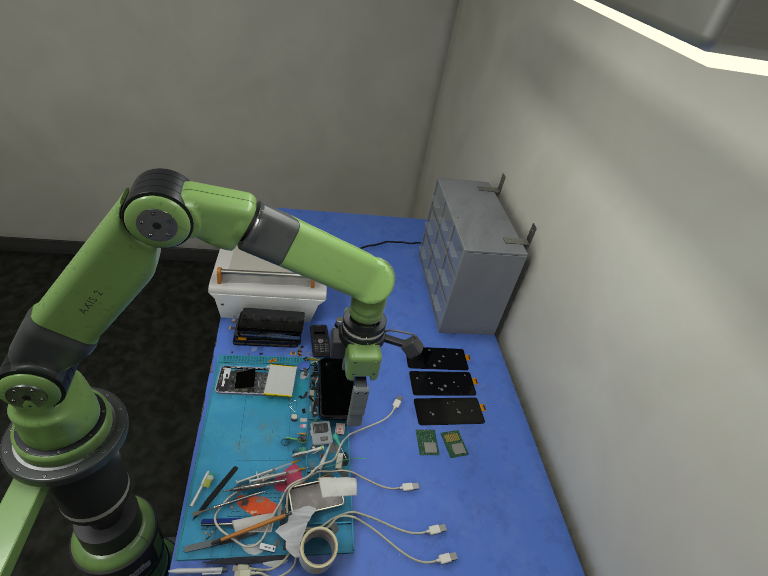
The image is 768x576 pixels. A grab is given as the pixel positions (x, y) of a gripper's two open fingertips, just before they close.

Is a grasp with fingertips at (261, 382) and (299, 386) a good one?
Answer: Yes

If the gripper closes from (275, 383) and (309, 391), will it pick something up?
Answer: No

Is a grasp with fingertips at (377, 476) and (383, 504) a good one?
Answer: No

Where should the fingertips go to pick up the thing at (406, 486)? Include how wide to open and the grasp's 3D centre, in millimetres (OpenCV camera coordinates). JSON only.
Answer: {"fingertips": [[405, 474], [410, 501]], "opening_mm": 55, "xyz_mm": [48, 395, 948]}

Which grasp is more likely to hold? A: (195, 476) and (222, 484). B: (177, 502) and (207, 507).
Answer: A

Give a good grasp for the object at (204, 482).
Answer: [[192, 482], [216, 491]]

